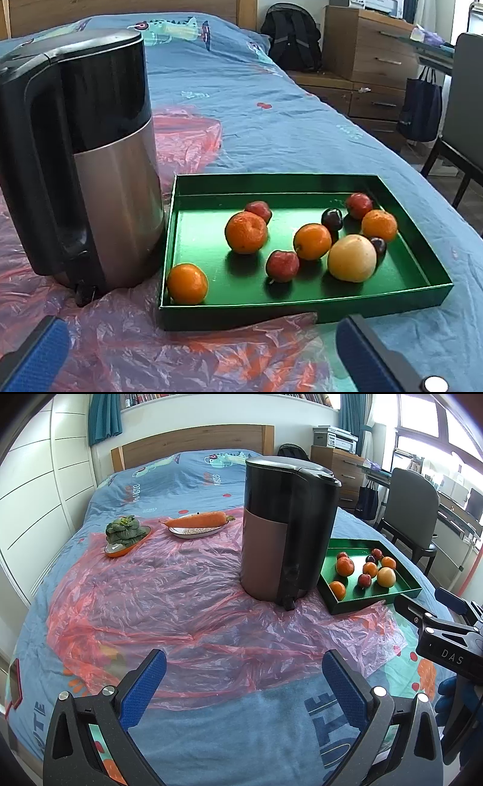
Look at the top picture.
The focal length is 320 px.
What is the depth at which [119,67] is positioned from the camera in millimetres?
205

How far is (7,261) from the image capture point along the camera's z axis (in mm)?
292

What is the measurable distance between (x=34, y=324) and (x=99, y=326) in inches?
2.48

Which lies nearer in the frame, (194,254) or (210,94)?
(194,254)

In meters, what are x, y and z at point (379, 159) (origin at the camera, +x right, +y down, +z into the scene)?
(0.265, -0.073, 0.567)

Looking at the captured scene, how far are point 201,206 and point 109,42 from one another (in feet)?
0.842

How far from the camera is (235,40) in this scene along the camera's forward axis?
1.333 metres

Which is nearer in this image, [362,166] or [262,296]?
[262,296]

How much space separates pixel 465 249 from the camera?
344mm

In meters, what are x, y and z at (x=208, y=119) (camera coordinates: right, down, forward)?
(-0.069, -0.165, 0.665)

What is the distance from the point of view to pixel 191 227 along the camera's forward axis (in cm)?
37.7

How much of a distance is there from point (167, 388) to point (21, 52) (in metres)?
0.281

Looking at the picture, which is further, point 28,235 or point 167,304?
point 167,304

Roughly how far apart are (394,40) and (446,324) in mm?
1749

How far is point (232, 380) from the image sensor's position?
208 mm

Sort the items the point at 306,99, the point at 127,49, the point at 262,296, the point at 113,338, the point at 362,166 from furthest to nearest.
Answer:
the point at 306,99 > the point at 362,166 > the point at 262,296 > the point at 113,338 > the point at 127,49

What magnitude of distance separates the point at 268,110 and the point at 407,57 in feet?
4.481

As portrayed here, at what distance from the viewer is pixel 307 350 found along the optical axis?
233 mm

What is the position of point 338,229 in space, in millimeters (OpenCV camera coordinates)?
(118, 39, 374)

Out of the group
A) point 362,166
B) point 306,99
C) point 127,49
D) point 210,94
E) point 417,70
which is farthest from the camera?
point 417,70

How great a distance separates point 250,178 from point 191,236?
0.398ft

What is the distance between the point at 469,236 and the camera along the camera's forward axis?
0.389 metres

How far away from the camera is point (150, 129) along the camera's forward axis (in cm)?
26.6
